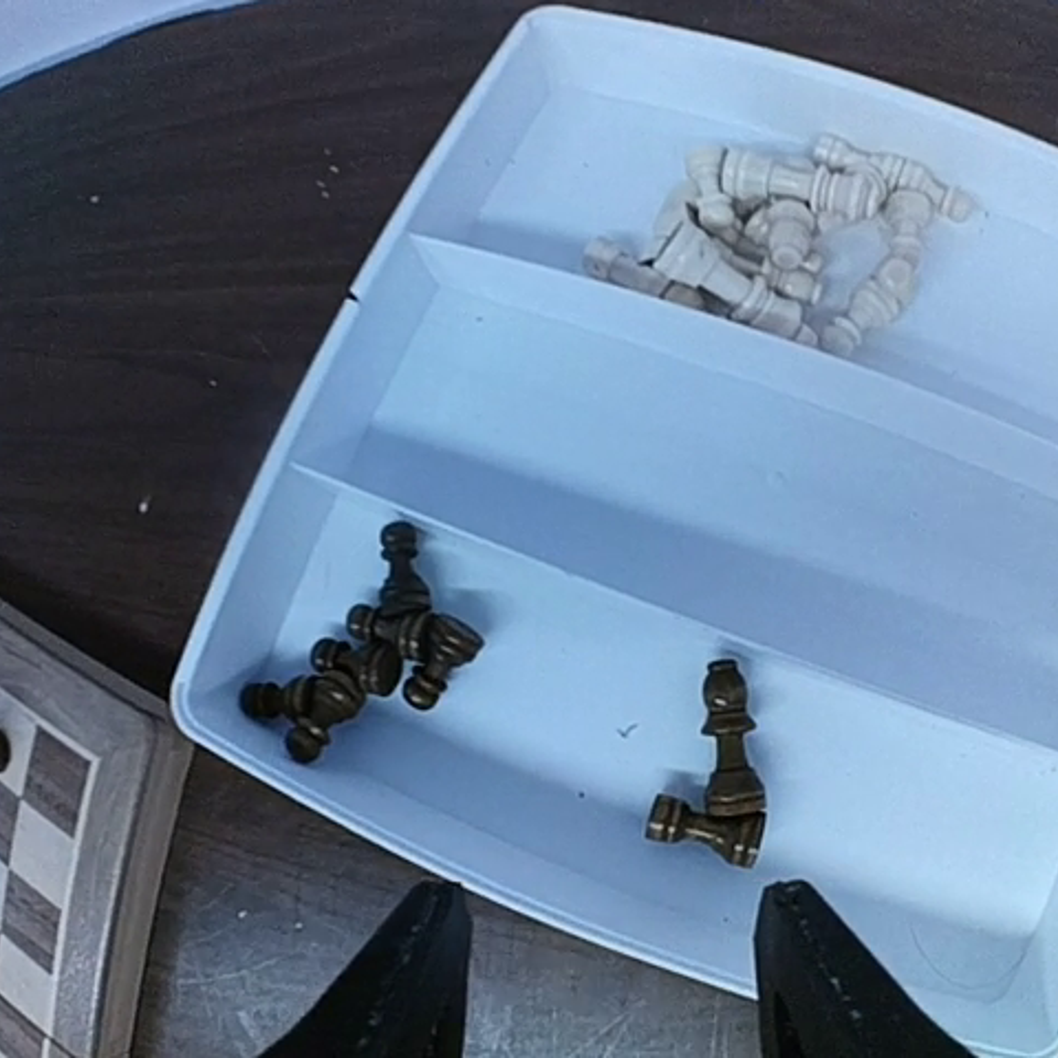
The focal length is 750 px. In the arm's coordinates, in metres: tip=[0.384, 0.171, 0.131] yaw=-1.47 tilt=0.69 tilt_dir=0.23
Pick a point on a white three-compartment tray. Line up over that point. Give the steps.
White three-compartment tray: pixel (948, 538)
Going straight down, the gripper lands at: (655, 827)
Offset right in the image ≈ 0.091 m
Offset up in the image ≈ 0.077 m
Image right, in the arm's axes = (cos(yaw), sin(yaw)) = (cos(-1.47), sin(-1.47)) = (0.101, -0.995)
Image up, in the arm's axes = (-sin(yaw), cos(yaw)) = (0.995, 0.101)
Move = offset right × image right + offset up × image up = 0.091 × (0.101, -0.995) + 0.077 × (0.995, 0.101) = (0.086, -0.083) m
Target = tip + move = (0.384, 0.171) + (0.086, -0.083) = (0.470, 0.088) m
Length of the move = √(0.086² + (-0.083)²) = 0.120 m
Lined up before the move (within 0.02 m)? 0.120 ≥ 0.02, so no
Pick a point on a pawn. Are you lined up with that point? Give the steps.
Pawn: pixel (452, 644)
Going straight down, the gripper lands at: (655, 827)
Offset right in the image ≈ -0.054 m
Offset up in the image ≈ 0.051 m
Image right, in the arm's axes = (cos(yaw), sin(yaw)) = (cos(-1.47), sin(-1.47)) = (0.101, -0.995)
Image up, in the arm's axes = (-sin(yaw), cos(yaw)) = (0.995, 0.101)
Move = offset right × image right + offset up × image up = -0.054 × (0.101, -0.995) + 0.051 × (0.995, 0.101) = (0.045, 0.059) m
Target = tip + move = (0.384, 0.171) + (0.045, 0.059) = (0.429, 0.230) m
Length of the move = √(0.045² + 0.059²) = 0.074 m
Lined up (within 0.02 m)? 0.074 ≥ 0.02, so no
